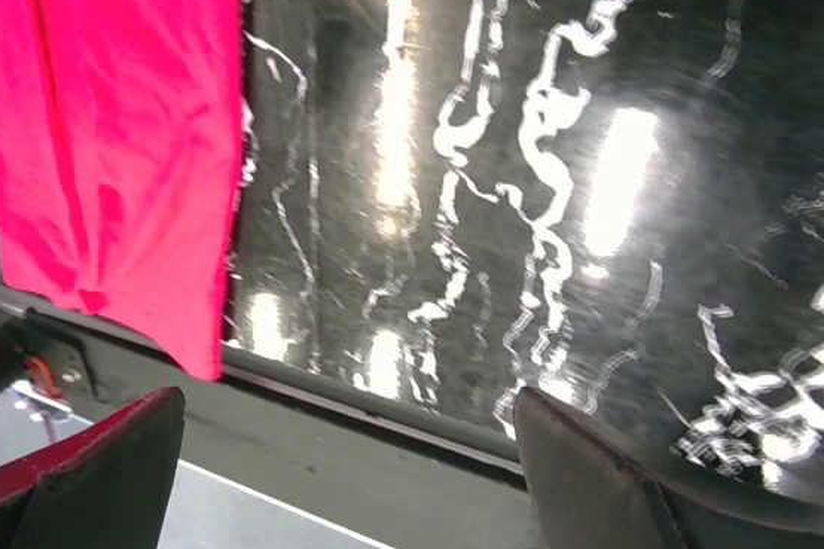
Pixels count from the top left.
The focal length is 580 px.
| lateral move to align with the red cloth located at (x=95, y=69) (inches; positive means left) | +5.9 |
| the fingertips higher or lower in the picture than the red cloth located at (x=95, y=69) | lower |
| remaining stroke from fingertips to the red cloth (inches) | 9.9 |
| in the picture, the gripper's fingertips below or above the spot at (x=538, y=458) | above |
